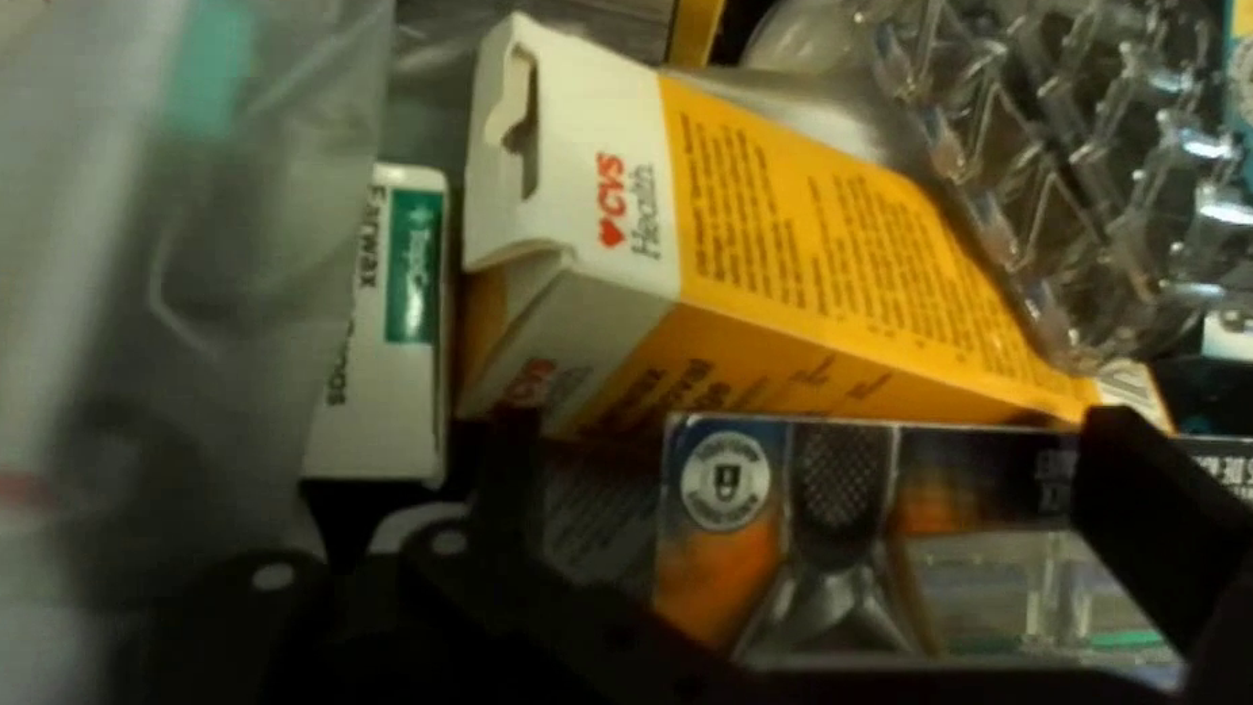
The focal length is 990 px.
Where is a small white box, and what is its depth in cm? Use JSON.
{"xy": [393, 372], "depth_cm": 13.2}
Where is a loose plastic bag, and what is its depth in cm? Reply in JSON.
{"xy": [251, 291], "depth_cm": 11.8}
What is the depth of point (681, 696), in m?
0.08
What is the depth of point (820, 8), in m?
0.20
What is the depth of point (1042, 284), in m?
0.17
